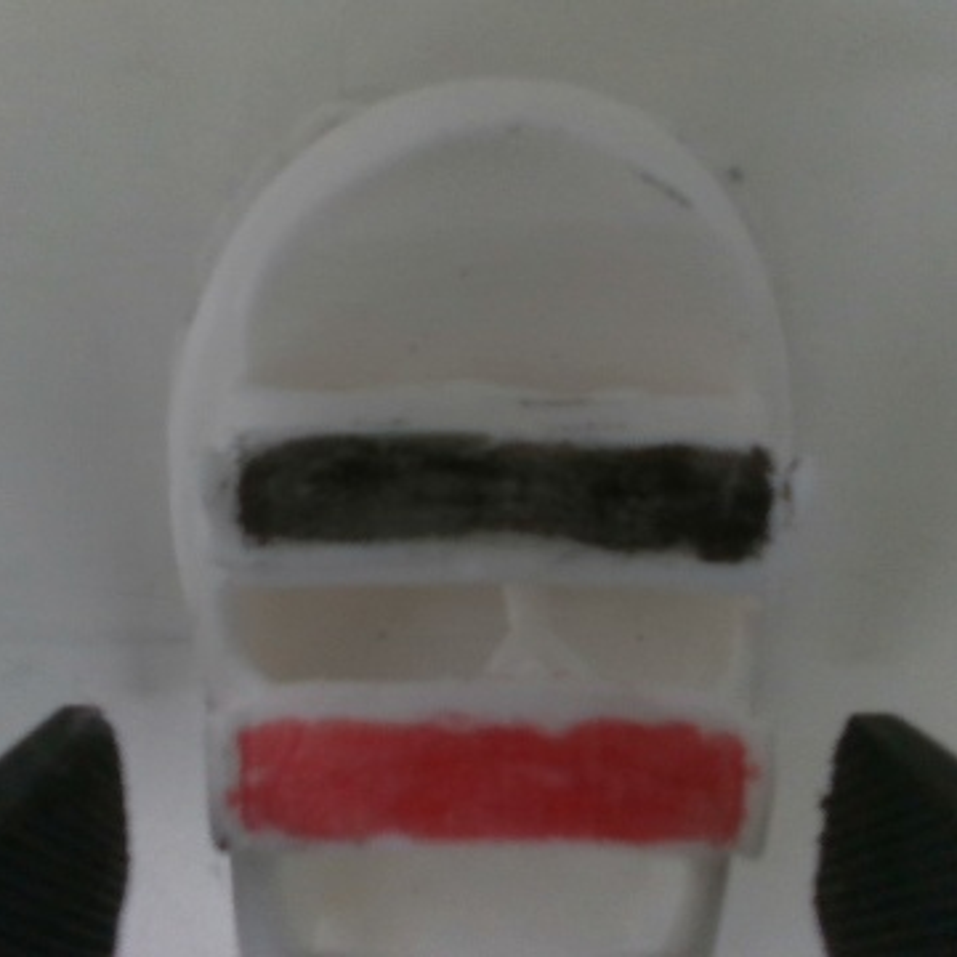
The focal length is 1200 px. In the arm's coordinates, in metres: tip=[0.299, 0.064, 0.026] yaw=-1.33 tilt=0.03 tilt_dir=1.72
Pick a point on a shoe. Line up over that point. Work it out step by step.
Shoe: at (485, 586)
Where the gripper would land: (476, 796)
Offset right in the image ≈ 0.000 m
Offset up in the image ≈ 0.024 m
Image right, in the arm's axes = (cos(yaw), sin(yaw)) = (cos(-1.33), sin(-1.33)) = (0.238, -0.971)
Image up, in the arm's axes = (-sin(yaw), cos(yaw)) = (0.971, 0.238)
Move = offset right × image right + offset up × image up = 0.000 × (0.238, -0.971) + 0.024 × (0.971, 0.238) = (0.023, 0.006) m
New position = tip + move = (0.299, 0.064) + (0.023, 0.006) = (0.322, 0.070) m
Distance to move = √(0.023² + 0.006²) = 0.024 m
Lined up already (within 0.02 m)? 0.024 ≥ 0.02, so no
